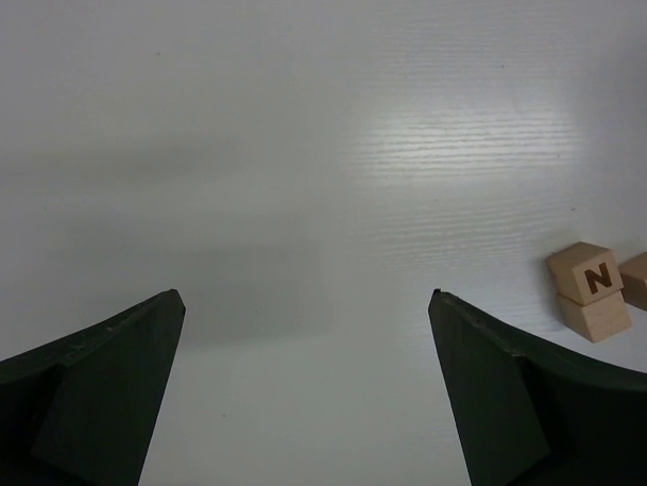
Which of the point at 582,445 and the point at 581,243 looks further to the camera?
the point at 581,243

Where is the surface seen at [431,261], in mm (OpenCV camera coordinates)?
(77, 13, 296)

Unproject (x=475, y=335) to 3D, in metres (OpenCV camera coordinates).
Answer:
(0.038, 0.023, 0.105)

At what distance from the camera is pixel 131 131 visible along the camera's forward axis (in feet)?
0.882

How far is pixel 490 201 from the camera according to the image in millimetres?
290

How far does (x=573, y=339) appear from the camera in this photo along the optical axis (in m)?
0.314

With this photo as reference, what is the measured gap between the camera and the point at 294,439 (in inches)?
12.46

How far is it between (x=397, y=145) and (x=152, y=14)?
175mm

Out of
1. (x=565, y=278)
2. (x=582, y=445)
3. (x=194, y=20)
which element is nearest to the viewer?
(x=582, y=445)

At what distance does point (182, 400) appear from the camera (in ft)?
1.003

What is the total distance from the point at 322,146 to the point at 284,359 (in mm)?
155

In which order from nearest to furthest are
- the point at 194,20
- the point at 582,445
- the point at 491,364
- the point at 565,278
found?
the point at 582,445
the point at 491,364
the point at 194,20
the point at 565,278

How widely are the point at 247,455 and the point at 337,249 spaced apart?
176 millimetres

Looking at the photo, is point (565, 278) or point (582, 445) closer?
point (582, 445)

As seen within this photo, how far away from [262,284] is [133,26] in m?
0.184

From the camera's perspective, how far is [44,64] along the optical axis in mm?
259

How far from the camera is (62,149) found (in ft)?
0.881

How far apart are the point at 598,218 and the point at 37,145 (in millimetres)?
386

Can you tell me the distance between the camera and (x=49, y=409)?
0.251 feet

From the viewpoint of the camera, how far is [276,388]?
308 mm

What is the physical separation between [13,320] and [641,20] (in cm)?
47.0

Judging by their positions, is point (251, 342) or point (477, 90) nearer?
point (477, 90)

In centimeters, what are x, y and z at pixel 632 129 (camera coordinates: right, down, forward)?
(21.3, -7.8, 28.6)
